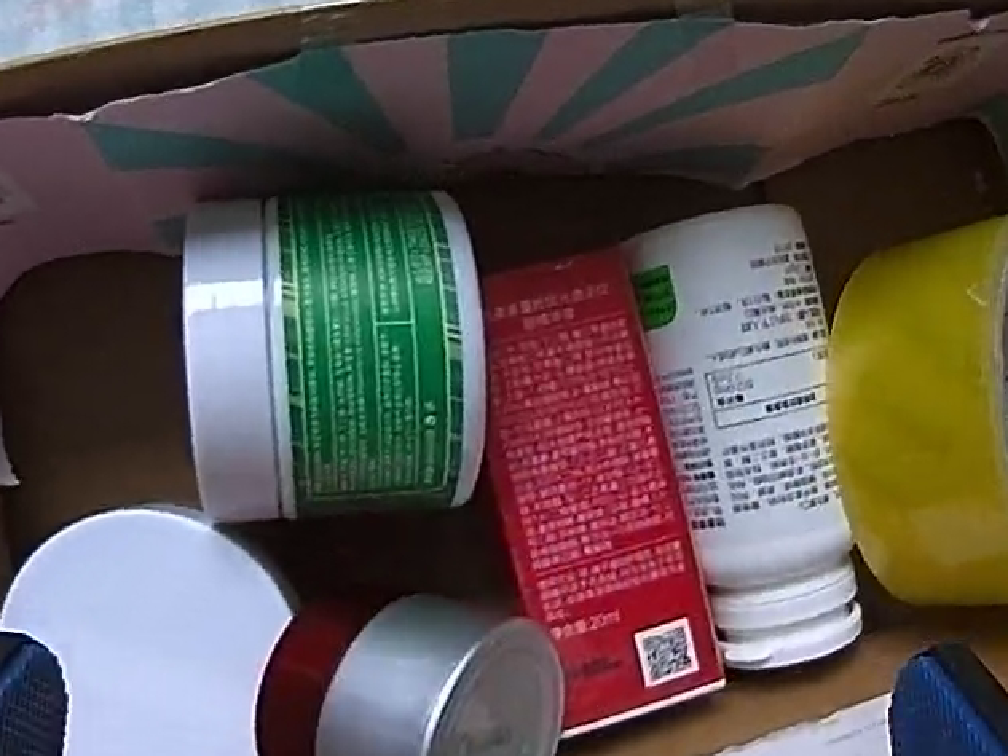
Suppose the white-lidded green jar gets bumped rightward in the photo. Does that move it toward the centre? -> yes
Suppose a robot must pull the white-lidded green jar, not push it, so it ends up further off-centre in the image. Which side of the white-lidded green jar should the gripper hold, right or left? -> left
